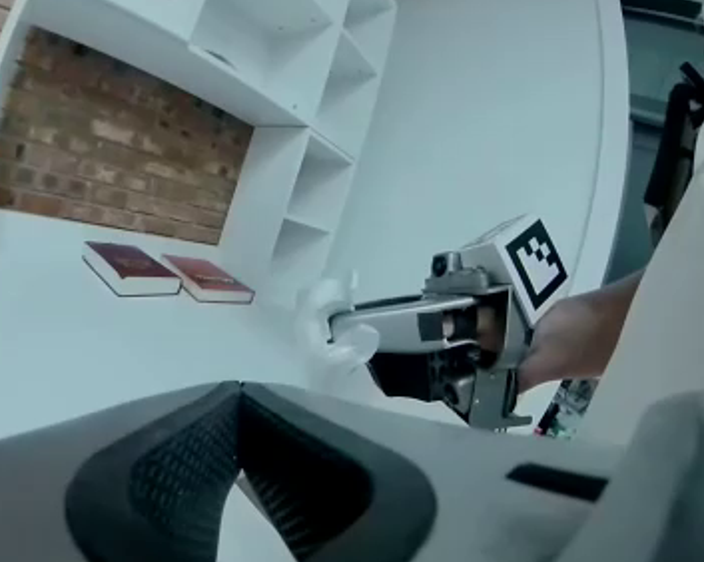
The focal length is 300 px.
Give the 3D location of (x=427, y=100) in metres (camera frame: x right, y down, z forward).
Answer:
(0.380, -0.770, 1.250)

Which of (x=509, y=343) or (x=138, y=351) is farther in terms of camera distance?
(x=138, y=351)

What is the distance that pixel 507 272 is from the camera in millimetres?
224

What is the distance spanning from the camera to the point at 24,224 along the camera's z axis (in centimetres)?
39.9

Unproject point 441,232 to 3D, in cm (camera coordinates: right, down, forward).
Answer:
(36.2, -18.7, 125.0)

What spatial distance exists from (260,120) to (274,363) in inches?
27.41

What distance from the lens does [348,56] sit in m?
0.857

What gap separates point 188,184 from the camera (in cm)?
81.0

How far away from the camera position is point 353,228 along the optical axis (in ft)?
4.585

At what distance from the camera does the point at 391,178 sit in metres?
1.324

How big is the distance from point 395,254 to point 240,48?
980 mm

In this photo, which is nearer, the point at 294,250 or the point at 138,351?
the point at 138,351

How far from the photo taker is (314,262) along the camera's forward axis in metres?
1.075

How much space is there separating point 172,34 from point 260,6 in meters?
0.462

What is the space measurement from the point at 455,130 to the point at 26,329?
147.3 cm

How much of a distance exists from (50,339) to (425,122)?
57.16 inches

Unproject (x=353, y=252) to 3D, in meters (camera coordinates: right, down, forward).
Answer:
(0.012, -0.129, 1.394)

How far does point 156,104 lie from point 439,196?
1.094m

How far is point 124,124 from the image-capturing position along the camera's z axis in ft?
1.854

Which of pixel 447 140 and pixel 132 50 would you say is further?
pixel 447 140

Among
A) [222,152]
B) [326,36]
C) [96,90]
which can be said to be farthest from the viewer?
[222,152]

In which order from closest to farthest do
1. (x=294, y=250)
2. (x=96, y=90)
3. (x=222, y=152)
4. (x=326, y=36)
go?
1. (x=96, y=90)
2. (x=326, y=36)
3. (x=222, y=152)
4. (x=294, y=250)

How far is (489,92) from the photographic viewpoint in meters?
1.148
